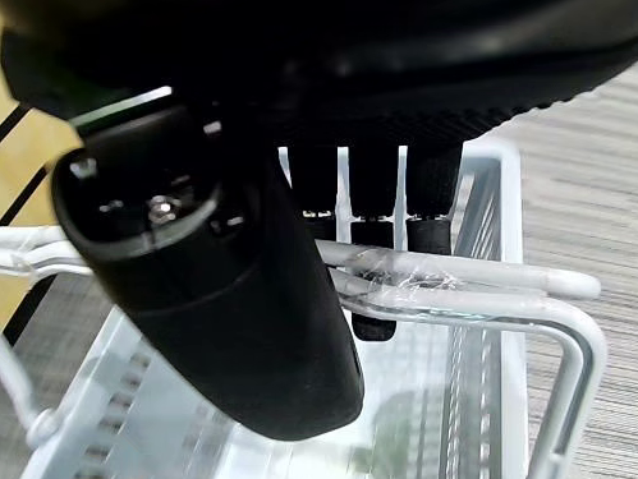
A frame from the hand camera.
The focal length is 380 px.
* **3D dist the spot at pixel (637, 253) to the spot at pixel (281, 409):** 95.1 cm.
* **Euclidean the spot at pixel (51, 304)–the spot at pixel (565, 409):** 78.8 cm.
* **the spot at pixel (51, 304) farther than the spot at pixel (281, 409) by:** 60.5 cm.
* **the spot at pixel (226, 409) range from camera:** 8.4 cm.
